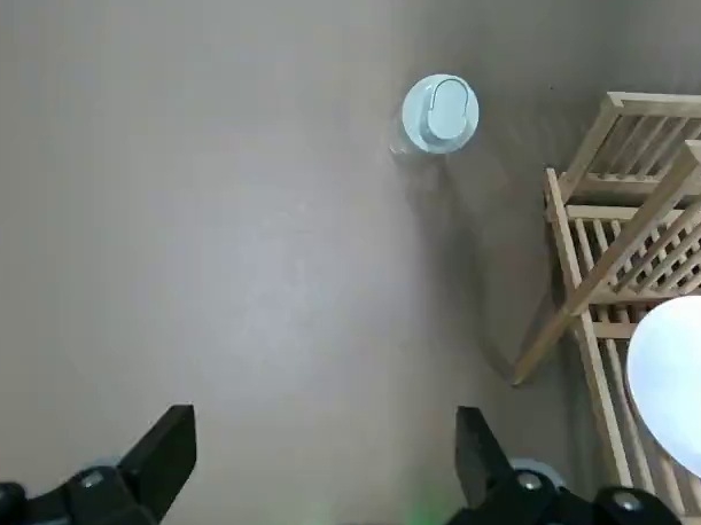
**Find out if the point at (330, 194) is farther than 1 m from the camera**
no

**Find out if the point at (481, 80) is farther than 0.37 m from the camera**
yes

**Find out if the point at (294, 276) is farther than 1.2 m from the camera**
no

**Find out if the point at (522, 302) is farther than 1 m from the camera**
no

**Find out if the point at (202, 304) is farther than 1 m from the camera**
no

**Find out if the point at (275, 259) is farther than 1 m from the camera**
no

